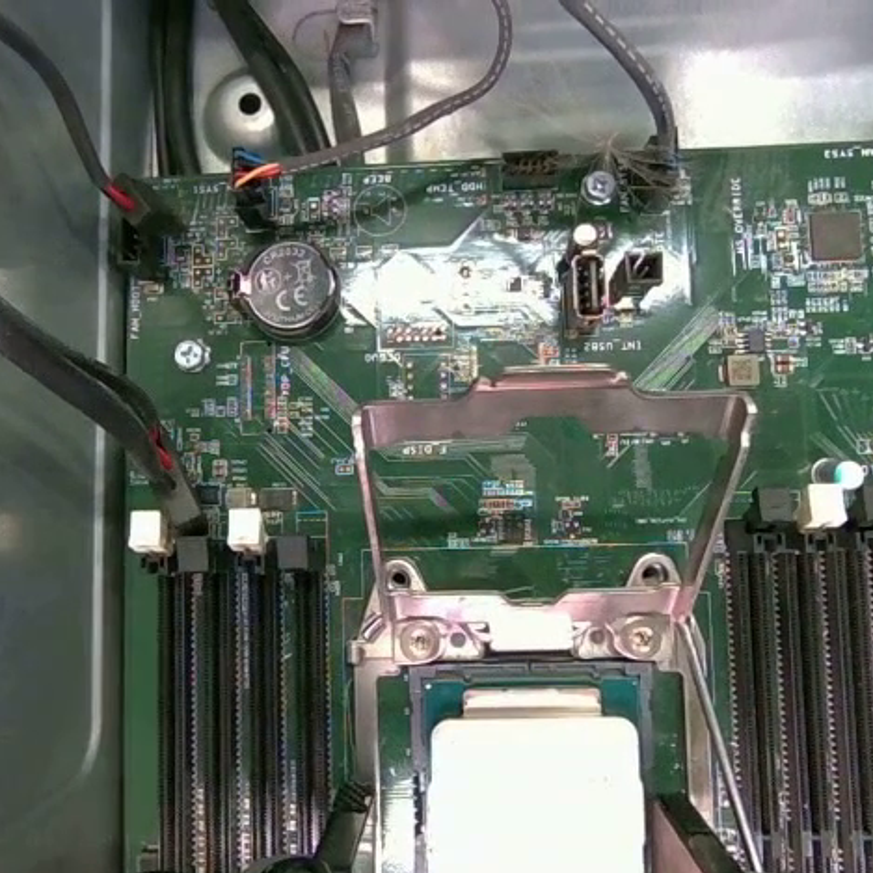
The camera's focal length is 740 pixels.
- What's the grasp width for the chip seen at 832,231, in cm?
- I'd say 1.1 cm.
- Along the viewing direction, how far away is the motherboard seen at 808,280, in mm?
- The motherboard seen at 808,280 sits about 164 mm away.
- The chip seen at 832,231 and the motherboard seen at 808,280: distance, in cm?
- I get 1.2 cm.
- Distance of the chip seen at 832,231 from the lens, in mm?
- 163 mm from the camera.
